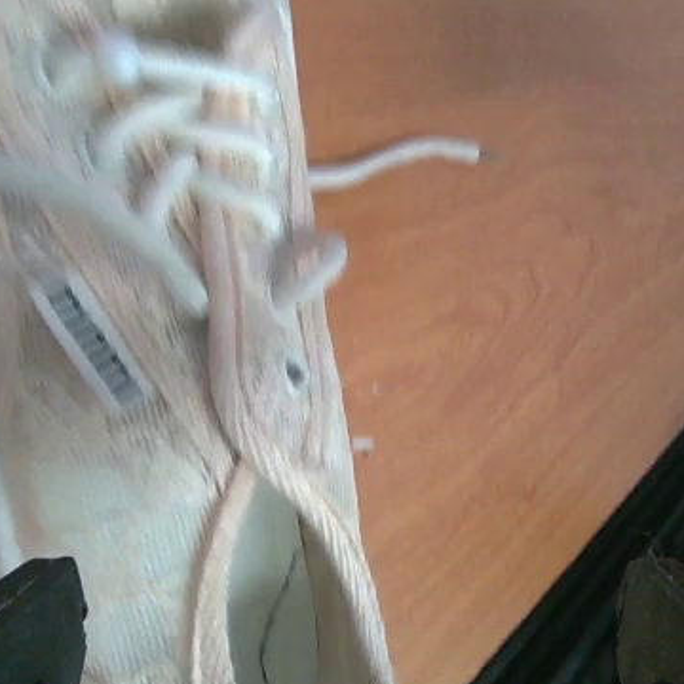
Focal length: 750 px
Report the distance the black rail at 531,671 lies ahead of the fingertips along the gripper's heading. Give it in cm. 16.5 centimetres
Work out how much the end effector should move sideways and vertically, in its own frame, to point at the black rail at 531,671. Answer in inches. right: 3.2 inches / down: 8.0 inches
